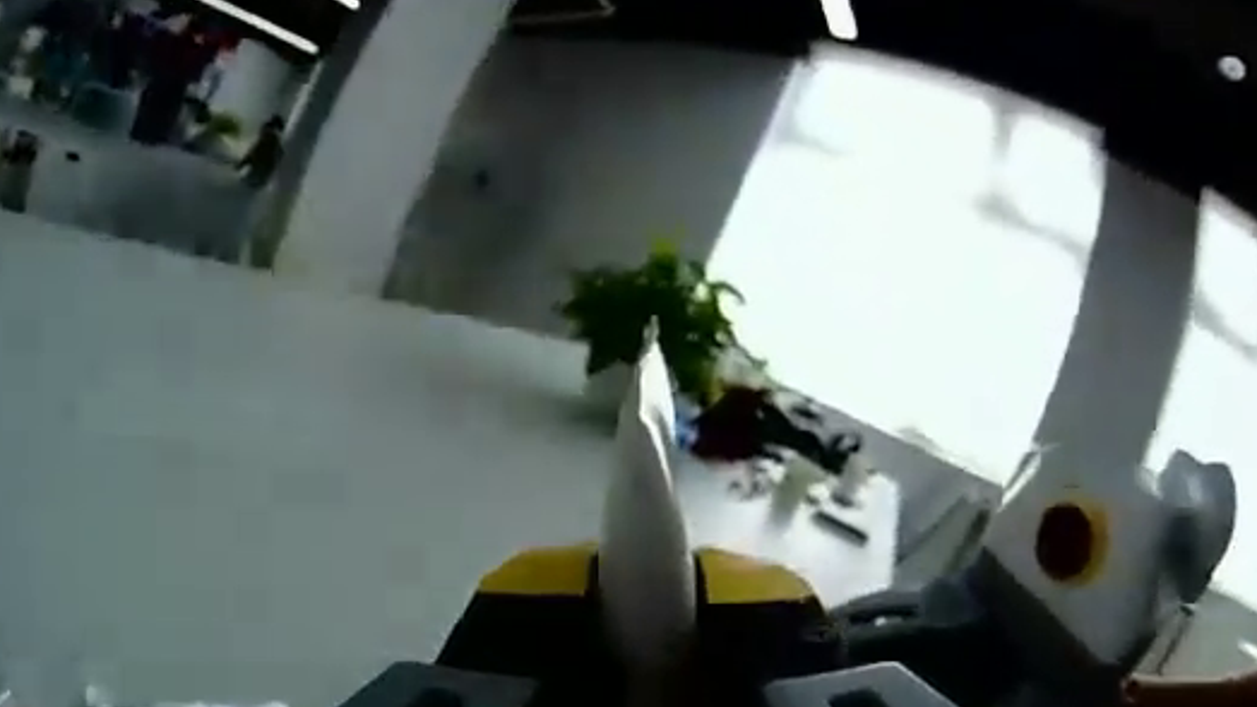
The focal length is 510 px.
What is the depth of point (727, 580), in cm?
8.9
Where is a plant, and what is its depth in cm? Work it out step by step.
Pixel: (614, 301)
Edge pixels: (569, 294), (736, 341)
Apparent size = sqrt((736 - 569)^2 + (341 - 294)^2) = 173 px
Real size ≈ 33.5 cm
Distance from the camera = focal length * real size / apparent size = 510 * 33.5 / 173 = 98.8 cm
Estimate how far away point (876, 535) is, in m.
0.88
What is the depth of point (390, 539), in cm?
35.5
